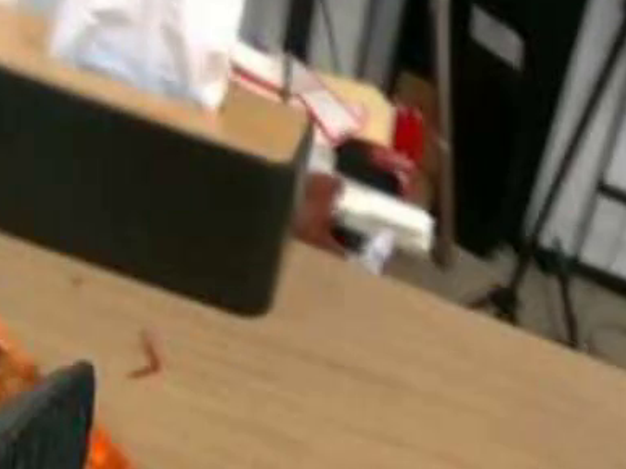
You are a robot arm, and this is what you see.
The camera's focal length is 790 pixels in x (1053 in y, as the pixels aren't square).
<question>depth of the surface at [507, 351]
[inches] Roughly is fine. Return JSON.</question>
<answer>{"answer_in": 20}</answer>
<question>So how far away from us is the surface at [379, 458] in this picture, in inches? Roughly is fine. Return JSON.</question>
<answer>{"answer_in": 15}</answer>
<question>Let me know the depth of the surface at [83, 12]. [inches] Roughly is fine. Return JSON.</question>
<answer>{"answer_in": 19}</answer>
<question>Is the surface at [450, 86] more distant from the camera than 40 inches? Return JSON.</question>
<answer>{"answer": true}</answer>
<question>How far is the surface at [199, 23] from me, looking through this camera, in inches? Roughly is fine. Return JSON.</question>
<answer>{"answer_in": 18}</answer>
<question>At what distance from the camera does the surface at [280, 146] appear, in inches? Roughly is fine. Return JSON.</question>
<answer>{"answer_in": 18}</answer>
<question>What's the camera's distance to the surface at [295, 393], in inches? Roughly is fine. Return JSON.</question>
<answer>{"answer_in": 17}</answer>
